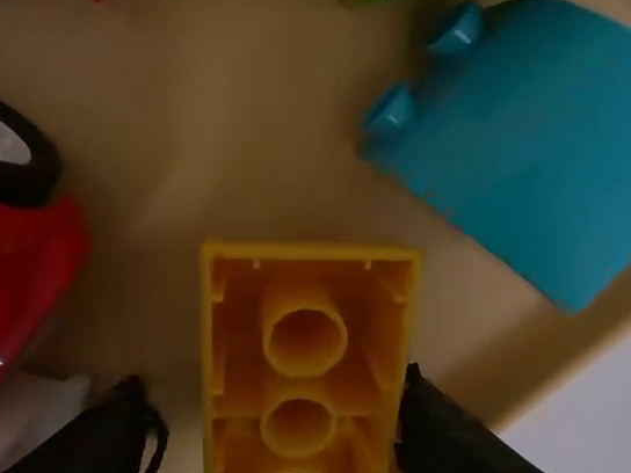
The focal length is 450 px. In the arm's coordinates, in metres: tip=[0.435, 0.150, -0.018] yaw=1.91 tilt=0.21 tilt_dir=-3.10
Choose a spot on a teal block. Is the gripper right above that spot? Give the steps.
Teal block: at (538, 142)
Where the gripper would land: (272, 402)
Offset right in the image ≈ 0.033 m
Offset up in the image ≈ 0.054 m
Image right, in the arm's axes = (cos(yaw), sin(yaw)) = (cos(1.91), sin(1.91)) = (-0.333, 0.943)
Image up, in the arm's axes = (-sin(yaw), cos(yaw)) = (-0.943, -0.333)
Move = offset right × image right + offset up × image up = 0.033 × (-0.333, 0.943) + 0.054 × (-0.943, -0.333) = (-0.062, 0.013) m
New position = tip + move = (0.435, 0.150) + (-0.062, 0.013) = (0.373, 0.163) m
Length of the move = √((-0.062)² + 0.013²) = 0.063 m
Lined up (within 0.02 m)? 0.063 ≥ 0.02, so no
